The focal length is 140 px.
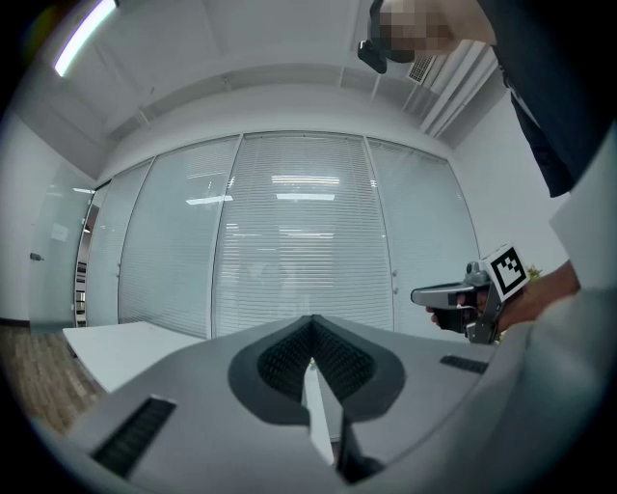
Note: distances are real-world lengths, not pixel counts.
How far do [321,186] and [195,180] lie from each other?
0.955 meters

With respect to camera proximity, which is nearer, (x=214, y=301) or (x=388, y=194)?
(x=214, y=301)

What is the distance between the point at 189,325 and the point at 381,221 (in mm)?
1345

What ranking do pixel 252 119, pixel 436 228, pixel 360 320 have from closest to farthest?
pixel 360 320, pixel 436 228, pixel 252 119

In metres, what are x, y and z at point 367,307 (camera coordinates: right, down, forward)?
(0.320, 0.324, 0.723)

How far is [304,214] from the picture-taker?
84.3cm

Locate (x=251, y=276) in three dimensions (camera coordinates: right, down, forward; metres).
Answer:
(-0.322, 0.159, 0.767)

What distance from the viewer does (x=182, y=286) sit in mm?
715

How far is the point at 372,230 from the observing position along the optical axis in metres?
0.824

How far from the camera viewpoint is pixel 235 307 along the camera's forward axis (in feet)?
2.396

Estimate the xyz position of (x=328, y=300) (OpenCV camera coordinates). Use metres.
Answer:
(0.102, 0.280, 0.737)

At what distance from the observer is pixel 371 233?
820 millimetres

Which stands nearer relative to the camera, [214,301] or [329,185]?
[214,301]

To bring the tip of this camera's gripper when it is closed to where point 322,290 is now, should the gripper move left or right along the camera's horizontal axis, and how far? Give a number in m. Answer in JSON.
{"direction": "right", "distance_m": 0.064}

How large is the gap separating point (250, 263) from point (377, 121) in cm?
170.7

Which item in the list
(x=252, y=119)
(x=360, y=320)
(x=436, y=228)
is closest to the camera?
(x=360, y=320)

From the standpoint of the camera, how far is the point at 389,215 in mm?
840

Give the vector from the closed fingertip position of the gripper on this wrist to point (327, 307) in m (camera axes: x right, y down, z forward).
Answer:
(0.089, 0.262, 0.620)

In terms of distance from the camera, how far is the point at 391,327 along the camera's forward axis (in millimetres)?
686

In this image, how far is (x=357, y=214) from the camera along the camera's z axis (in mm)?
845

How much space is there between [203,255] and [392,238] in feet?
3.767

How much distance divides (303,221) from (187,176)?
3.387ft

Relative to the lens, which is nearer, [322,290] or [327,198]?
[322,290]

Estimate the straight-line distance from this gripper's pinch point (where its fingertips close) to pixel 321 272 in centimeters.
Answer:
67.0

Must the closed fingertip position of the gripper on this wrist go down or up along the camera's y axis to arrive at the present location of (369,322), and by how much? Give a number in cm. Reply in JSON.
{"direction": "down", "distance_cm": 35.5}

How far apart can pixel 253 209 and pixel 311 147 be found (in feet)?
2.150

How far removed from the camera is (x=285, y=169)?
91.4 centimetres
